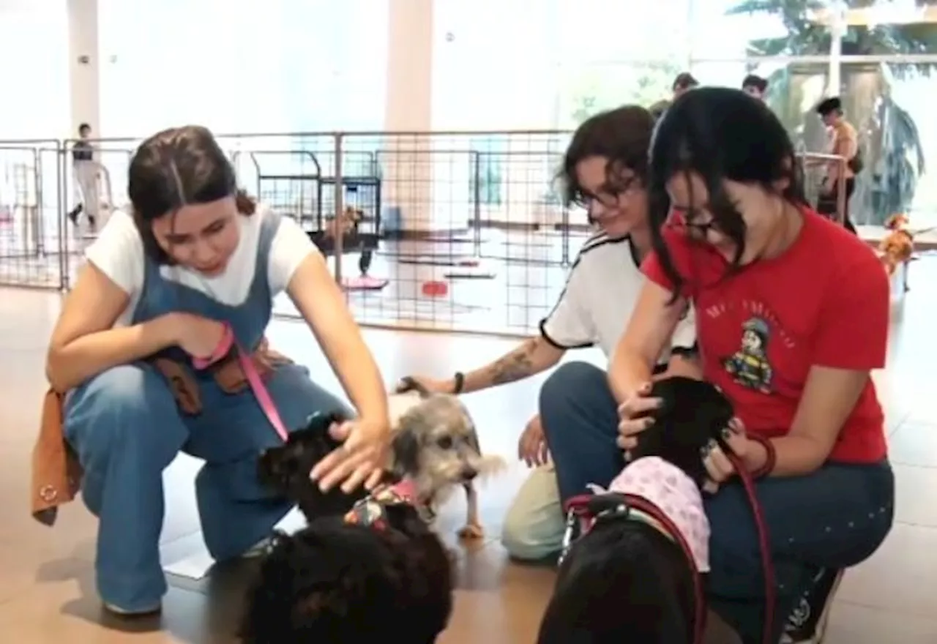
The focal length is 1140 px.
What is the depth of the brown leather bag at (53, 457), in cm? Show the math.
Opposite edges: (52, 388), (49, 526)
Actual size ~ 23.7 cm
Size in the image = sqrt((52 - 49)**2 + (526 - 388)**2) = 138 px
Distance from the camera = focal length * actual size / size in the image = 1140 * 23.7 / 138 = 195.8 cm
